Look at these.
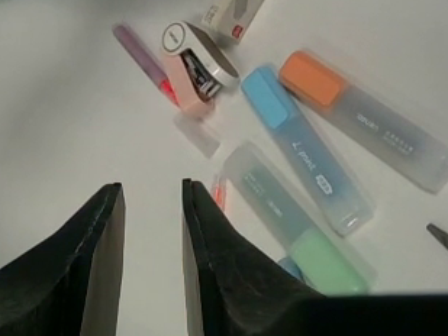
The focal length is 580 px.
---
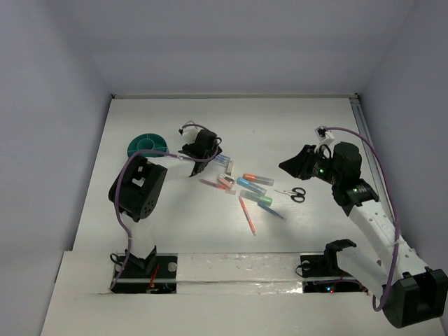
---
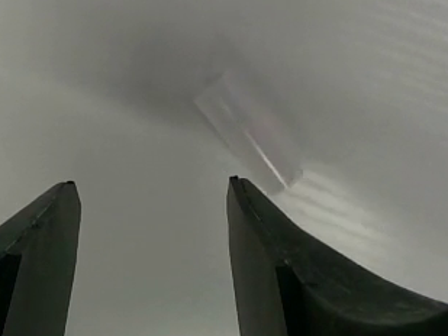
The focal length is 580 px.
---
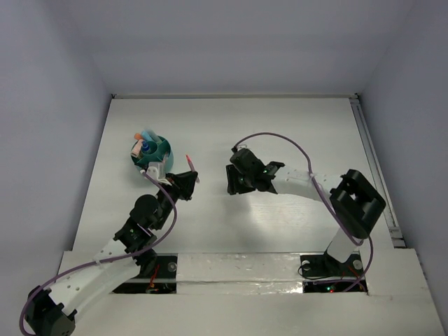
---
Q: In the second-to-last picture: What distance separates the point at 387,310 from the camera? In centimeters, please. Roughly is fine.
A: 7cm
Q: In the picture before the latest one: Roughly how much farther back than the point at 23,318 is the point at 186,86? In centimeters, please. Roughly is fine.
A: 9cm
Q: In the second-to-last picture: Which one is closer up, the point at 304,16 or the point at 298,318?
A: the point at 298,318
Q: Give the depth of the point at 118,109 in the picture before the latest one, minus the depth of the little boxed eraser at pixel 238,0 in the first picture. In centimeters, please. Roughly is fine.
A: -18cm
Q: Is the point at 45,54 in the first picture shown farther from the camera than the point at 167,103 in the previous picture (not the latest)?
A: yes
